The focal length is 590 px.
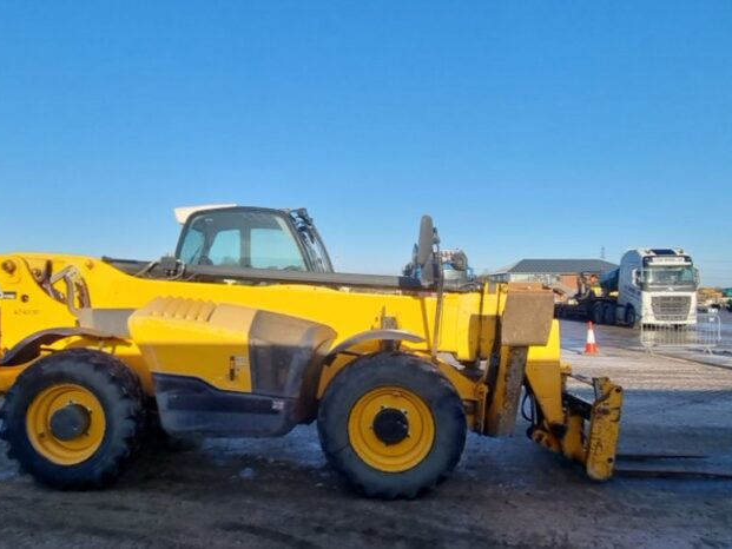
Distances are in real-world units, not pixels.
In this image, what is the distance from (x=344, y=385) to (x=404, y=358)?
47cm

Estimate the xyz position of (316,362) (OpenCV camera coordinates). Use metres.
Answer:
(-0.37, 0.66, 4.42)

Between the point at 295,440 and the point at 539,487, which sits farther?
the point at 295,440

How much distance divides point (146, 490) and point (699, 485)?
168 inches

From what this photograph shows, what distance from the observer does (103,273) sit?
462 centimetres

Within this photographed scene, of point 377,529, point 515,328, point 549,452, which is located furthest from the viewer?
point 549,452

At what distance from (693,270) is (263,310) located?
25.2 meters

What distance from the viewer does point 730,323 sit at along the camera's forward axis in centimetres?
3382

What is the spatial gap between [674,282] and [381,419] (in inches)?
965

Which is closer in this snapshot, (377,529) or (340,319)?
(377,529)

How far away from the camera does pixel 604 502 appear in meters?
4.33

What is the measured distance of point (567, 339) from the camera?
777 inches

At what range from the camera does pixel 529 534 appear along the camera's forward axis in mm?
3746

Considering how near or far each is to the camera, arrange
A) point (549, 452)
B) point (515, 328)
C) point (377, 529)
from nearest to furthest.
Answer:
point (377, 529) → point (515, 328) → point (549, 452)

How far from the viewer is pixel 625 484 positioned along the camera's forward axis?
4.74m

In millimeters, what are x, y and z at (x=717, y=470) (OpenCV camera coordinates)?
(2996, 1678, 5166)

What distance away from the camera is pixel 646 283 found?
25.2 meters

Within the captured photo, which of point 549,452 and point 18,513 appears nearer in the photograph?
point 18,513

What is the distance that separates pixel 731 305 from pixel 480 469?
200 ft

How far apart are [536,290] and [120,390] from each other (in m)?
3.16

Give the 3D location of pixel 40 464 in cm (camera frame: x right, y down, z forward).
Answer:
(-238, 139, 423)

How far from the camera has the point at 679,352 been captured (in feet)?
52.5

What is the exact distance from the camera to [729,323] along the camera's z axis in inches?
1331
